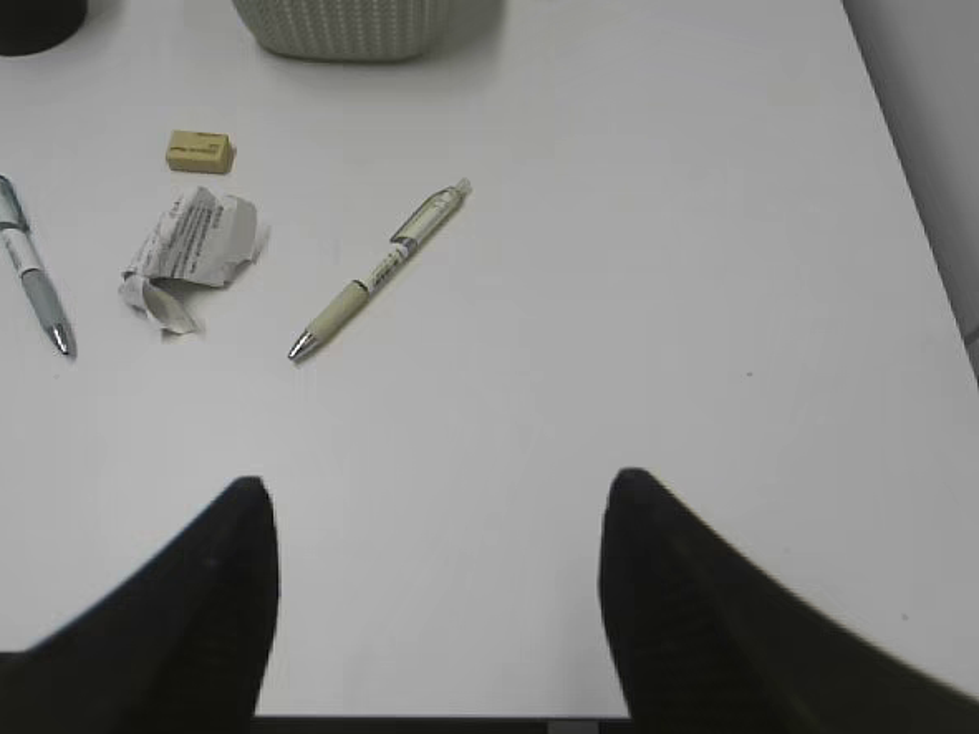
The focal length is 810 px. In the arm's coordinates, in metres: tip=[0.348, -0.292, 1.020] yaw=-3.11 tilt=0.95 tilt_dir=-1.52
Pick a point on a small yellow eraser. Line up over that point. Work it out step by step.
Small yellow eraser: pixel (204, 153)
Going straight down, the gripper lands at: (457, 727)
Offset right in the image ≈ -0.135 m
Offset up in the image ≈ 0.297 m
Image right, in the arm's axes = (cos(yaw), sin(yaw)) = (cos(-3.11), sin(-3.11)) = (-1.000, -0.032)
Image up, in the arm's axes = (-sin(yaw), cos(yaw)) = (0.032, -1.000)
Move = offset right * image right + offset up * image up = -0.135 * (-1.000, -0.032) + 0.297 * (0.032, -1.000) = (0.145, -0.293) m
New position = tip + move = (0.348, -0.292) + (0.145, -0.293) = (0.493, -0.585) m
Distance to move = sqrt(0.145^2 + (-0.293)^2) = 0.327 m
Already lined up (within 0.02 m)? 0.327 >= 0.02, so no
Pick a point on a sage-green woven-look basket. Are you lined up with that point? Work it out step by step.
Sage-green woven-look basket: pixel (300, 28)
Going straight down, the gripper lands at: (457, 727)
Offset right in the image ≈ -0.083 m
Offset up in the image ≈ 0.377 m
Image right, in the arm's axes = (cos(yaw), sin(yaw)) = (cos(-3.11), sin(-3.11)) = (-1.000, -0.032)
Image up, in the arm's axes = (-sin(yaw), cos(yaw)) = (0.032, -1.000)
Move = offset right * image right + offset up * image up = -0.083 * (-1.000, -0.032) + 0.377 * (0.032, -1.000) = (0.095, -0.374) m
New position = tip + move = (0.348, -0.292) + (0.095, -0.374) = (0.443, -0.666) m
Distance to move = sqrt(0.095^2 + (-0.374)^2) = 0.386 m
Lined up (within 0.02 m)? 0.386 >= 0.02, so no
